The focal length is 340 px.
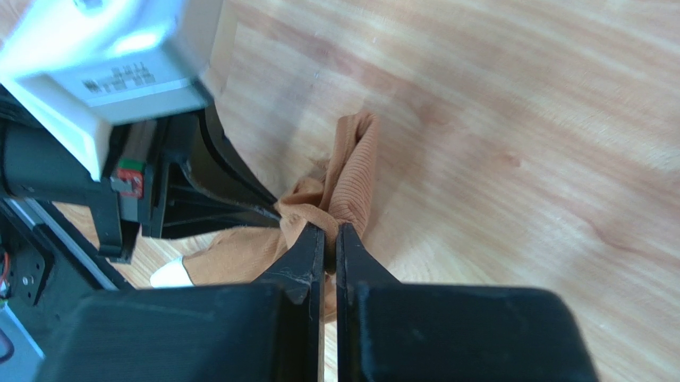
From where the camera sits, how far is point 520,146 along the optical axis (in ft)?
0.600

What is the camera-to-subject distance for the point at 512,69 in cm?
18.2

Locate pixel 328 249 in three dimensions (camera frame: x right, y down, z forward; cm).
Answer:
(-0.2, 1.9, 11.0)

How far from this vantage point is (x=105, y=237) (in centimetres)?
16.5

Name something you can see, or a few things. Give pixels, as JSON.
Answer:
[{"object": "underwear", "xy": [351, 179]}]

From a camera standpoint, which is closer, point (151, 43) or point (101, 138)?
point (151, 43)

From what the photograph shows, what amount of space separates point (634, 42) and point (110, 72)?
0.216 meters

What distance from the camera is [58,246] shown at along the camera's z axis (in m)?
0.367

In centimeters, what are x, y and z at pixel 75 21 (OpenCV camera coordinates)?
(-6.4, -4.1, 8.3)

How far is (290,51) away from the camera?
9.34 inches

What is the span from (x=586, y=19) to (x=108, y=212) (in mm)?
241

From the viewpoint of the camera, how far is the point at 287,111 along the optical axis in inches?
9.50

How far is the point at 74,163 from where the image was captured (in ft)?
0.451

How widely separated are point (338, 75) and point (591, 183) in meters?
0.156

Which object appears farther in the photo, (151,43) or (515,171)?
(515,171)

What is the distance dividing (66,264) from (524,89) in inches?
17.68

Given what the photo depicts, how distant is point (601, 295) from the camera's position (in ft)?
0.563
